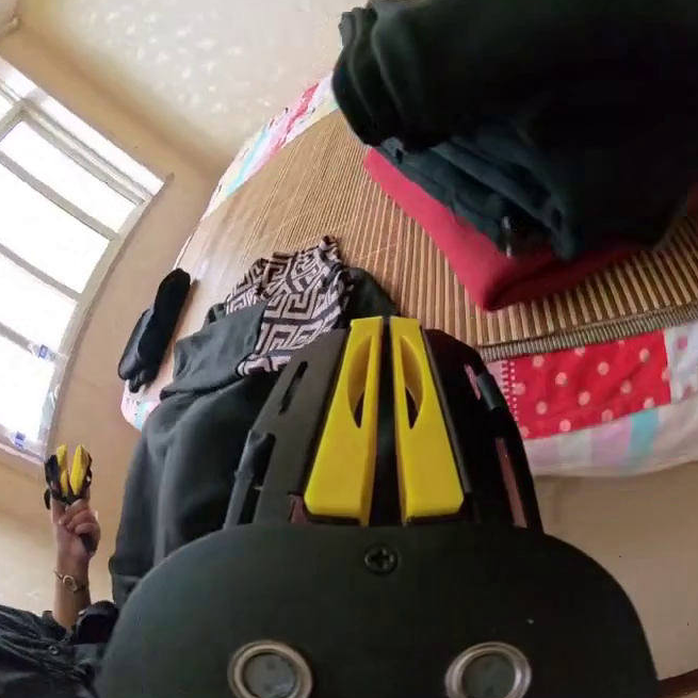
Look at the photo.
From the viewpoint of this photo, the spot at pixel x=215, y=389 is 15in away.
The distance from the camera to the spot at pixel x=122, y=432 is 55in.
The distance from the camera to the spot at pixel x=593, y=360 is 6in.
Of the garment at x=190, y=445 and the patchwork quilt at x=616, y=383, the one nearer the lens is the patchwork quilt.
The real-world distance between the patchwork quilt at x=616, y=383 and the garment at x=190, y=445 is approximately 15in.
